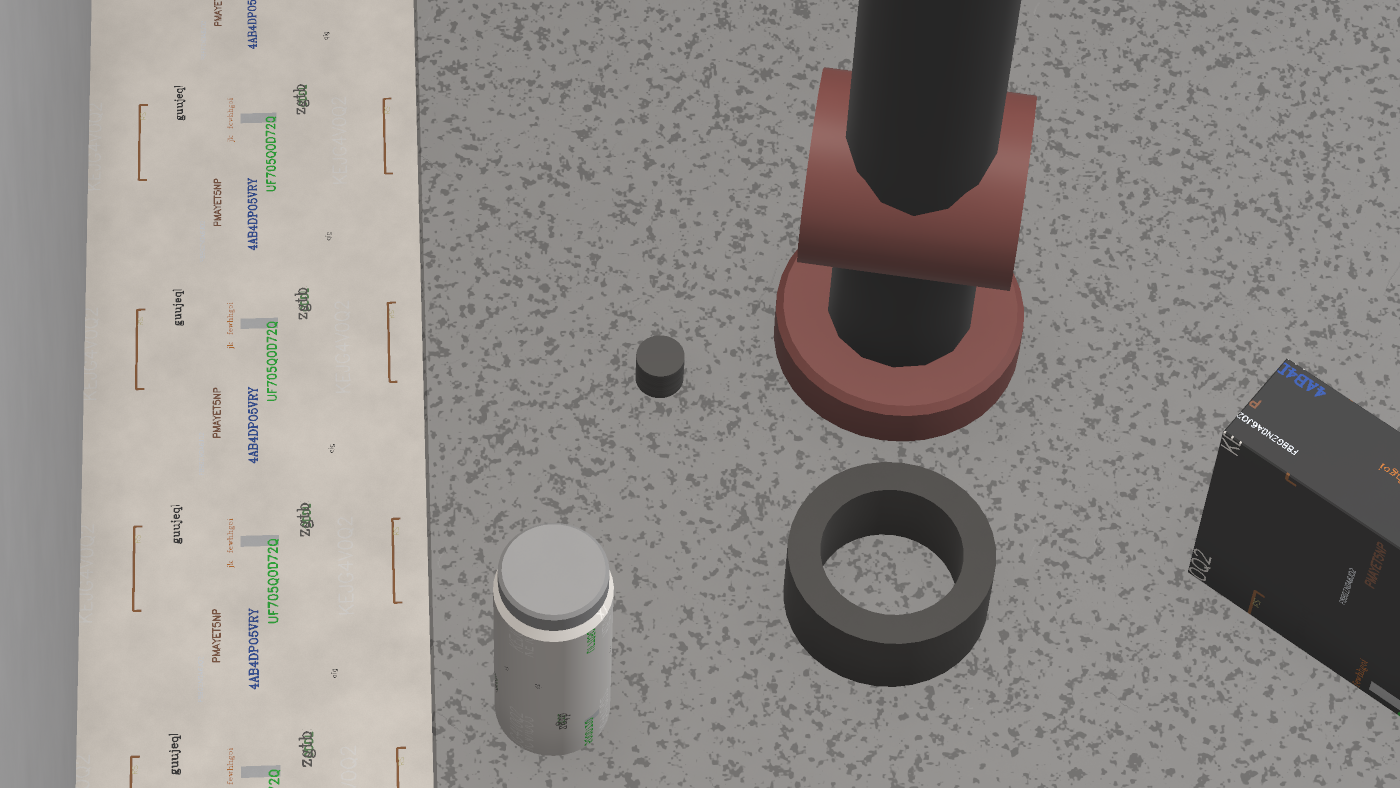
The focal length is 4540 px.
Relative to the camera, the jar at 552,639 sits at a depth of 2.27 metres.
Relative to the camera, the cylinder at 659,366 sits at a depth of 2.49 metres.
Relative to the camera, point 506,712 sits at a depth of 2.36 metres.
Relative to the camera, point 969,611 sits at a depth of 2.38 metres.
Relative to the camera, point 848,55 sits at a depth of 2.63 metres.
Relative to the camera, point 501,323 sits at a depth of 2.52 metres.
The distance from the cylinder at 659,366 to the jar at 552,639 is 0.26 metres.
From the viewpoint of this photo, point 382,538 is 3.53 metres away.
